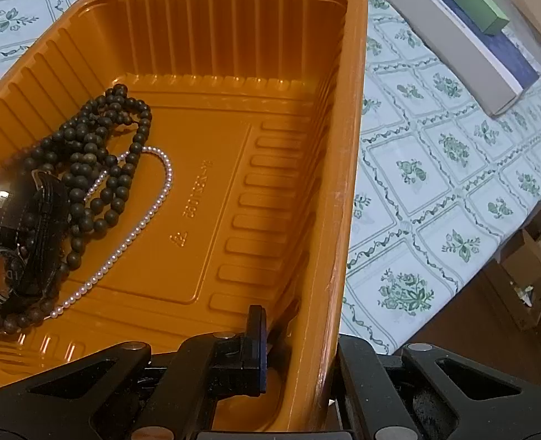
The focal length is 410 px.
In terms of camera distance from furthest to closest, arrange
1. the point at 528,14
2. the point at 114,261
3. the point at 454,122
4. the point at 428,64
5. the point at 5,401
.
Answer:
the point at 528,14, the point at 428,64, the point at 454,122, the point at 114,261, the point at 5,401

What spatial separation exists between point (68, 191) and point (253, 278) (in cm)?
10.6

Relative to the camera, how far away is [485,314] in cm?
108.6

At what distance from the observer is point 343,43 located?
0.596 ft

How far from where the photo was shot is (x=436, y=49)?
0.54 metres

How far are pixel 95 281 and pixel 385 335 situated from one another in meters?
0.20

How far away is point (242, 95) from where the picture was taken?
0.26 m

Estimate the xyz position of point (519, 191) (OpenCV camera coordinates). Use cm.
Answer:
(30.7, -3.5, 44.8)

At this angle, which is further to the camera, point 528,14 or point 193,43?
point 528,14

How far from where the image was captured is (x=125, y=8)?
25.1 centimetres

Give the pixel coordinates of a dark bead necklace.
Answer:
(97, 143)

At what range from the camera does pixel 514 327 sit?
1114 millimetres

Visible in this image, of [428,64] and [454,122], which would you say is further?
[428,64]

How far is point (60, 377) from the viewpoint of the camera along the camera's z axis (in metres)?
0.07

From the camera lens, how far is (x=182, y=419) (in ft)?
0.20

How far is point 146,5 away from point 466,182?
353 mm

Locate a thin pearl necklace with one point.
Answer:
[169,177]

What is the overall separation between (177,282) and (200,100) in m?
0.13

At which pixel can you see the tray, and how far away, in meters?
(329, 167), 0.131 meters

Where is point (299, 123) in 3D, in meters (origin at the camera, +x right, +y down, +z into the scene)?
(0.017, -0.057, 0.244)
